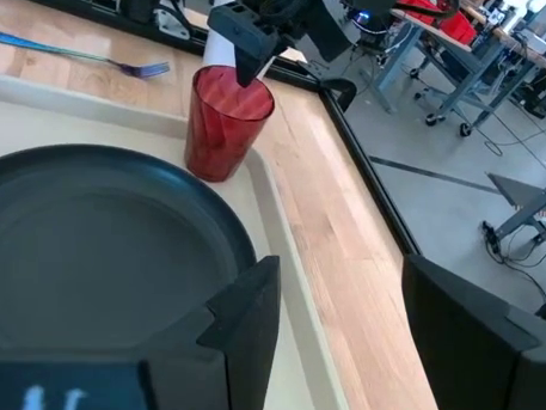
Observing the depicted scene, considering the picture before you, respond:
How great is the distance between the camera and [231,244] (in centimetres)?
39.7

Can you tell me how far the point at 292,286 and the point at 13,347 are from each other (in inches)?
9.24

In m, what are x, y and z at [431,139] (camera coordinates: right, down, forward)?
(1.354, -0.559, 3.186)

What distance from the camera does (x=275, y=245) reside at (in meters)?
0.438

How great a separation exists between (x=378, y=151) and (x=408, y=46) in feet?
3.564

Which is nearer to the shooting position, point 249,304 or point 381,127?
point 249,304

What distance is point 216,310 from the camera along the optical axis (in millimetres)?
72

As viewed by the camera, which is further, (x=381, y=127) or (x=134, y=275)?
(x=381, y=127)

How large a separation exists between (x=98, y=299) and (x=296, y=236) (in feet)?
0.771

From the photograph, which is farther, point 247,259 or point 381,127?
point 381,127

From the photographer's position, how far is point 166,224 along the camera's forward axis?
39.2 centimetres

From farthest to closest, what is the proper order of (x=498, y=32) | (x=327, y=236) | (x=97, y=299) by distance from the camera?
(x=498, y=32) > (x=327, y=236) > (x=97, y=299)

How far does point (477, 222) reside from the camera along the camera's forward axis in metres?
2.513

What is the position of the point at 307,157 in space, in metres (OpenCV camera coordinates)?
(0.056, -0.076, 0.613)

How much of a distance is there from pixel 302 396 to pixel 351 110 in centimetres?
270.8

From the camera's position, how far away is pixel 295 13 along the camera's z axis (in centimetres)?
36.2

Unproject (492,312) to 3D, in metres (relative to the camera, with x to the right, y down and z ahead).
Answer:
(0.040, 0.019, 0.067)

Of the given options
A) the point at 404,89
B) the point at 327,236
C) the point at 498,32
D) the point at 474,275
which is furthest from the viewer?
the point at 404,89

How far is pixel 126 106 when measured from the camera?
477 millimetres

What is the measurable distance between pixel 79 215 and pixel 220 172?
15.9cm

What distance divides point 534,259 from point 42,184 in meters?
2.988

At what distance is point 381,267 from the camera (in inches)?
19.95

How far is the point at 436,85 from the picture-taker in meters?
3.739
